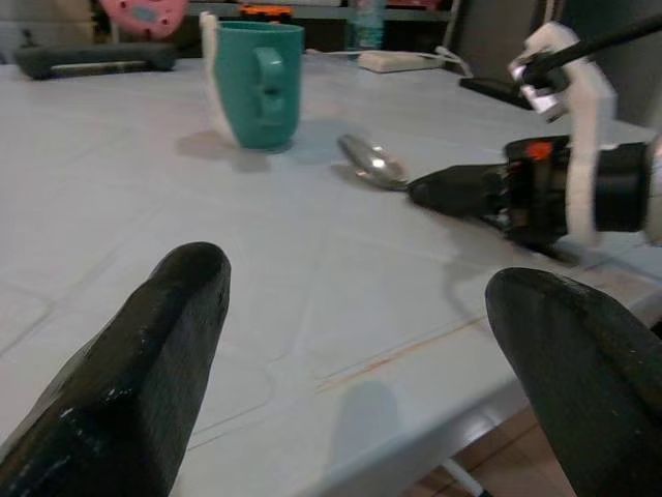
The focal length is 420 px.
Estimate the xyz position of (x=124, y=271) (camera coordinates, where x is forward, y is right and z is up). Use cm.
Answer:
(22.0, -11.0, -1.3)

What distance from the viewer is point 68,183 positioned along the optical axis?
301 millimetres

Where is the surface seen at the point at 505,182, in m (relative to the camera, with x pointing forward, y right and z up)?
(0.252, 0.103, 0.039)

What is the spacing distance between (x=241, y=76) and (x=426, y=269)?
0.205 m

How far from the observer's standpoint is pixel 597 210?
0.221 metres

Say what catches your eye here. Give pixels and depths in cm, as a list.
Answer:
- mug [256,82]: 31.8 cm
- spoon [373,164]: 33.8 cm

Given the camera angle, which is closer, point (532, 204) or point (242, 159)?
point (532, 204)

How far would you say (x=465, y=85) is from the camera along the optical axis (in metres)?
0.713

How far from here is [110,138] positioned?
38.3cm

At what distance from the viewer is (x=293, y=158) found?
367 mm

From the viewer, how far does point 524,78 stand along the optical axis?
221 millimetres

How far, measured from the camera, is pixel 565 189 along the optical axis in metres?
0.231

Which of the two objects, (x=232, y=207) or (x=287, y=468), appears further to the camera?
(x=232, y=207)

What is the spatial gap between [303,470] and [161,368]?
3.87 inches

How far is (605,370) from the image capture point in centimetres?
6.4

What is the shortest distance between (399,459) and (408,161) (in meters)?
0.278

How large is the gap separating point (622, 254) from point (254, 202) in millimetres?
245
